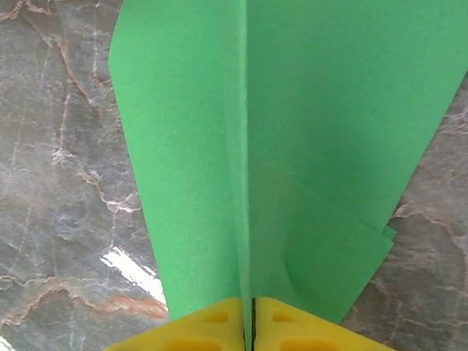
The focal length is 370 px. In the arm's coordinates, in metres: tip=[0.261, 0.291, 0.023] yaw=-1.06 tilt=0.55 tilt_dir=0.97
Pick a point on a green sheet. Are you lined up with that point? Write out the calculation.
Green sheet: pixel (287, 82)
Going straight down, the gripper lands at: (261, 305)
Error right in the image ≈ 0.008 m
Error up in the image ≈ 0.060 m
Image right, in the arm's axes = (cos(yaw), sin(yaw)) = (cos(-1.06), sin(-1.06)) = (0.489, -0.872)
Image up, in the arm's axes = (-sin(yaw), cos(yaw)) = (0.872, 0.489)
Move = error right × image right + error up × image up = 0.008 × (0.489, -0.872) + 0.060 × (0.872, 0.489) = (0.056, 0.022) m
Target = tip + move = (0.261, 0.291) + (0.056, 0.022) = (0.317, 0.313) m
Length of the move = √(0.056² + 0.022²) = 0.060 m
Lined up (within 0.02 m)? 0.060 ≥ 0.02, so no
